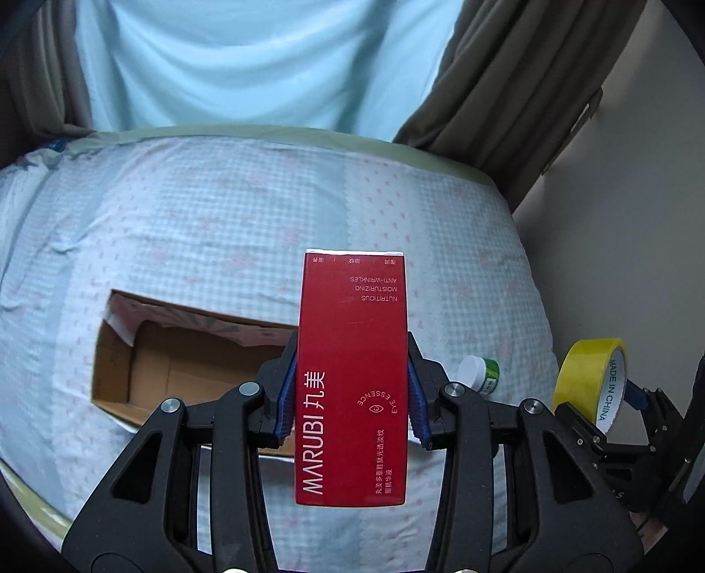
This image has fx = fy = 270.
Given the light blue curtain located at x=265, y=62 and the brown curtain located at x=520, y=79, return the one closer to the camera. The brown curtain is the nearer one.
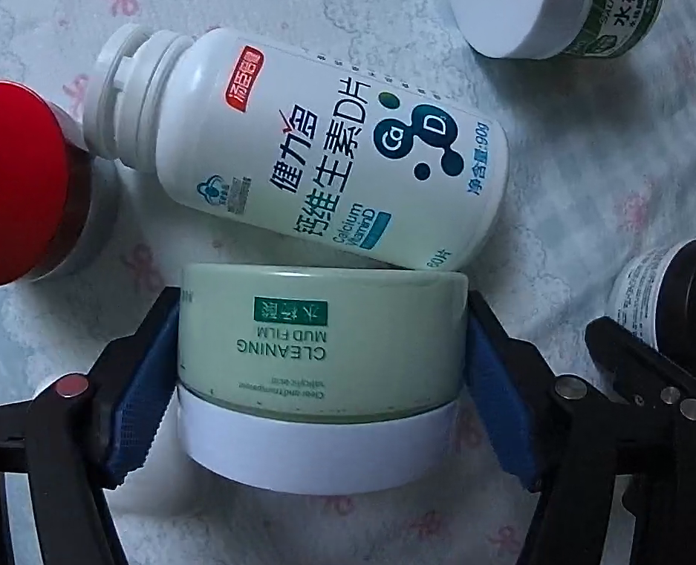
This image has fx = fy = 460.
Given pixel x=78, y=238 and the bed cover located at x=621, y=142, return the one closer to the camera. Pixel x=78, y=238 is the nearer one.
